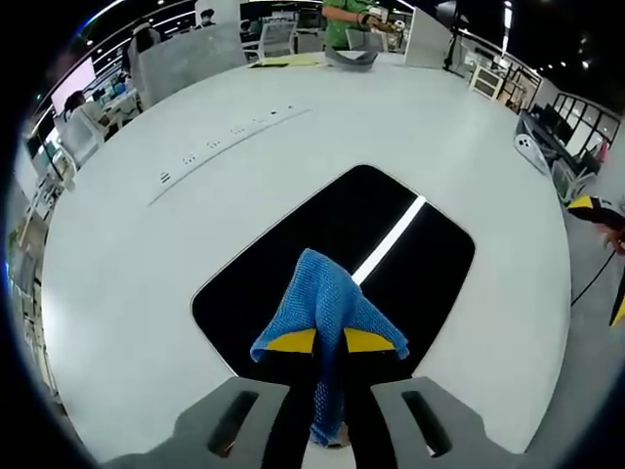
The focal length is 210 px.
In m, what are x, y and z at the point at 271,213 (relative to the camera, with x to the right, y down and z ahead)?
(-0.047, -0.023, 0.185)

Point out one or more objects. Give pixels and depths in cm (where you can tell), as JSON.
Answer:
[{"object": "dark rectangular mirror", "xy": [410, 244]}, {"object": "blue cleaning cloth", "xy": [327, 303], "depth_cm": 11.4}, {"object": "white table", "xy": [146, 293]}]

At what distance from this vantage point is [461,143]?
0.958ft

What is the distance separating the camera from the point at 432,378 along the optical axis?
0.403 ft

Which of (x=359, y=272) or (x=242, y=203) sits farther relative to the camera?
(x=242, y=203)

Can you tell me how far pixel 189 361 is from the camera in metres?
0.116

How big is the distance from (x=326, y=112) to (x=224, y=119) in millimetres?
181

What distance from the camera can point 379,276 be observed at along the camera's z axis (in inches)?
6.20

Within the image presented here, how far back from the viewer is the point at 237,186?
0.203 m

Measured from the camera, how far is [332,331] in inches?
4.18

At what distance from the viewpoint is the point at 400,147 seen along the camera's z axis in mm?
257

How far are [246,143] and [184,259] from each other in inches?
6.89

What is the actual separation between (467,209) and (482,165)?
0.149 m

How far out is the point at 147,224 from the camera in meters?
0.176

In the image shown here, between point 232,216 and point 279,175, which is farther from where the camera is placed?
point 279,175

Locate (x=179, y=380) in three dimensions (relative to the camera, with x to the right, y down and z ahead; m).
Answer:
(-0.116, 0.113, 0.105)

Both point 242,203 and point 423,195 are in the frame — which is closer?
point 242,203

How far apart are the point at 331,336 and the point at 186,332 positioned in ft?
0.396
